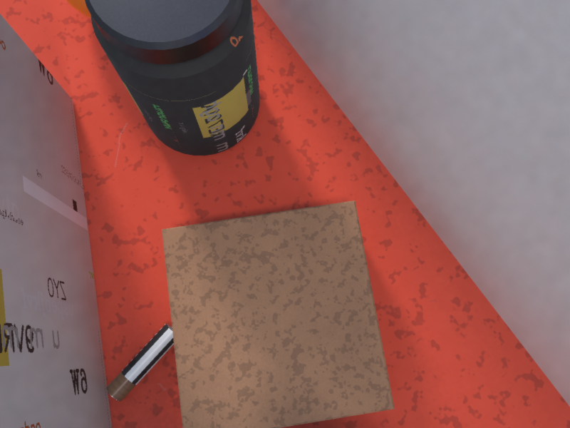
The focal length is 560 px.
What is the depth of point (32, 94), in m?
0.269
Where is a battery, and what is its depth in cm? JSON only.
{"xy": [142, 364], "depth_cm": 28.9}
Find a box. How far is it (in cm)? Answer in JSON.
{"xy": [274, 319], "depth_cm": 26.8}
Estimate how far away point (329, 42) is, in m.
0.290
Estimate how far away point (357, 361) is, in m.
0.264
